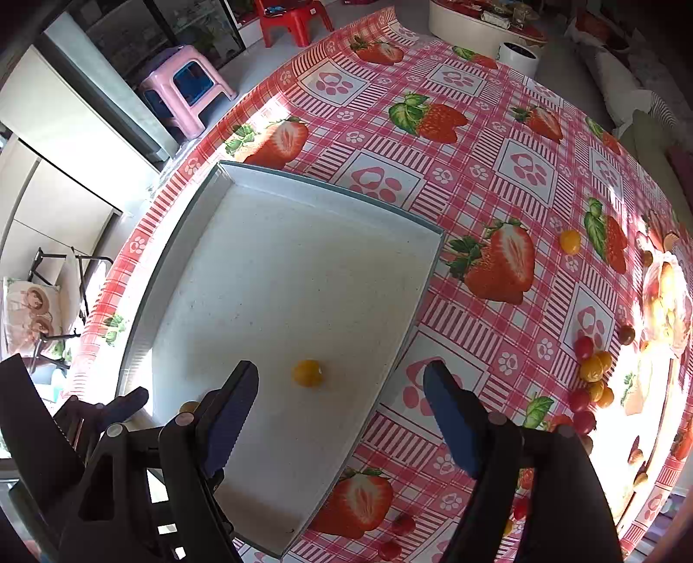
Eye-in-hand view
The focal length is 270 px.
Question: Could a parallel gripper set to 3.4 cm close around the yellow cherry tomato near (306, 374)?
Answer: yes

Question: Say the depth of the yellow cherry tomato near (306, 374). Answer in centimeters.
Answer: 17.9 cm

